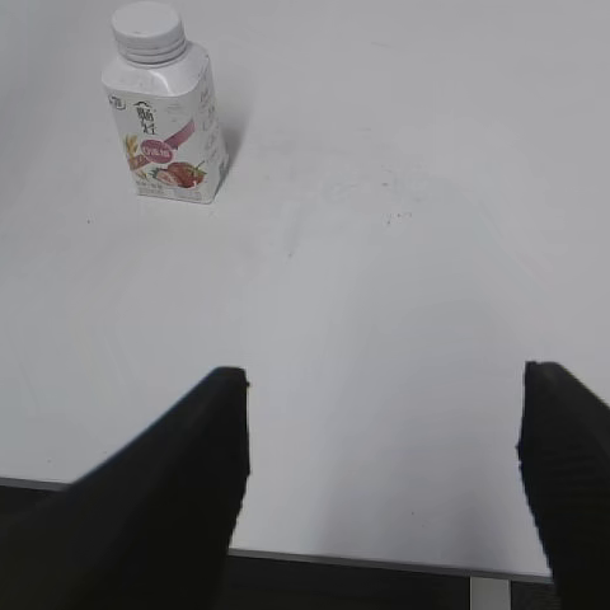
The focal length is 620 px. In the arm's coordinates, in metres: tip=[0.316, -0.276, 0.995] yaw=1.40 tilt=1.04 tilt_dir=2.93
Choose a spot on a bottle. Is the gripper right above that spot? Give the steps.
Bottle: pixel (158, 83)
Where the gripper would land: (349, 604)
Error right in the image ≈ -0.123 m
Error up in the image ≈ 0.264 m
Image right, in the arm's axes = (cos(yaw), sin(yaw)) = (cos(1.40), sin(1.40)) = (0.170, 0.985)
Image up, in the arm's axes = (-sin(yaw), cos(yaw)) = (-0.985, 0.170)
Move = error right · image right + error up · image up = -0.123 · (0.170, 0.985) + 0.264 · (-0.985, 0.170) = (-0.281, -0.076) m
Goal = tip + move = (0.316, -0.276) + (-0.281, -0.076) = (0.035, -0.352) m
Length of the move = √((-0.281)² + (-0.076)²) = 0.291 m
Lined up (within 0.02 m)? 0.291 ≥ 0.02, so no
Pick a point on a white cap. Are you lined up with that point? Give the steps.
White cap: pixel (150, 34)
Where the gripper would land: (349, 604)
Error right in the image ≈ -0.123 m
Error up in the image ≈ 0.274 m
Image right, in the arm's axes = (cos(yaw), sin(yaw)) = (cos(1.40), sin(1.40)) = (0.170, 0.985)
Image up, in the arm's axes = (-sin(yaw), cos(yaw)) = (-0.985, 0.170)
Move = error right · image right + error up · image up = -0.123 · (0.170, 0.985) + 0.274 · (-0.985, 0.170) = (-0.291, -0.075) m
Goal = tip + move = (0.316, -0.276) + (-0.291, -0.075) = (0.025, -0.351) m
Length of the move = √((-0.291)² + (-0.075)²) = 0.301 m
Lined up (within 0.02 m)? 0.301 ≥ 0.02, so no
